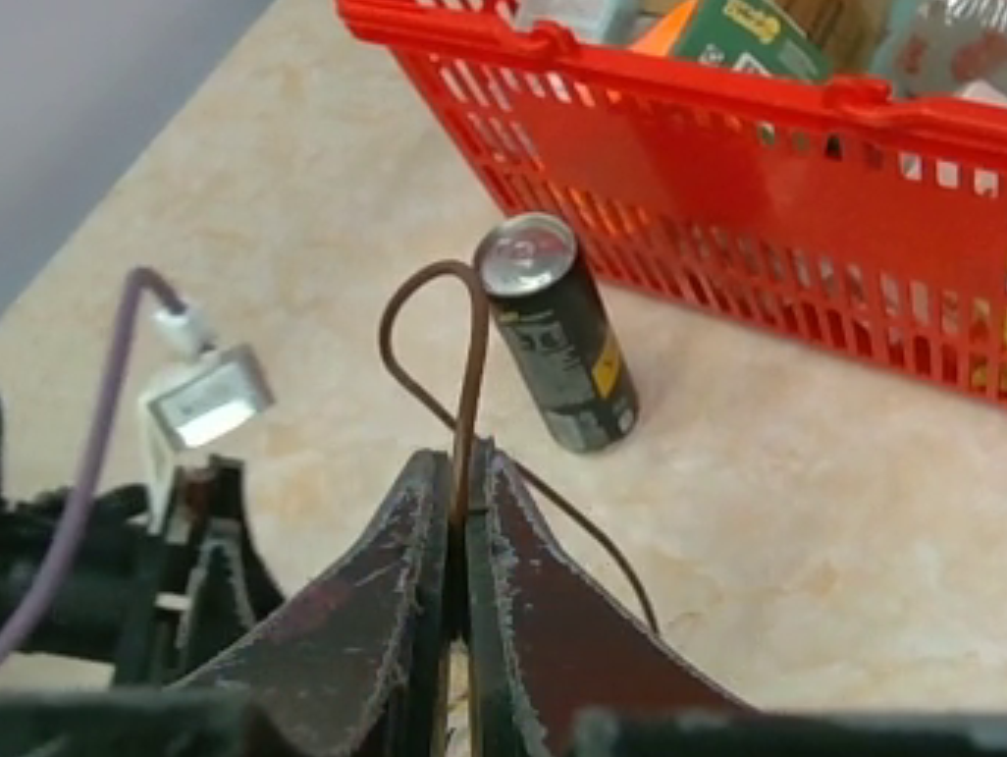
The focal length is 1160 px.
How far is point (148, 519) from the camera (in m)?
0.436
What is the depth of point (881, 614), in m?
0.562
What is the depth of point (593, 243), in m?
0.700
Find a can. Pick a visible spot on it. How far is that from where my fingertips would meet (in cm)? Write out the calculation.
Where the fingertips would meet: at (462, 470), depth ≈ 14.9 cm
Can: at (560, 340), depth ≈ 58.9 cm
Ahead = object depth − fingertip depth = 58.9 − 14.9 = 44.0 cm
Right of the fingertips ≈ 3.9 cm
Down from the fingertips ≈ -0.6 cm
Total distance = √(ahead² + right² + down²) = √(44.0² + 3.9² + (-0.6)²) = 44.2 cm
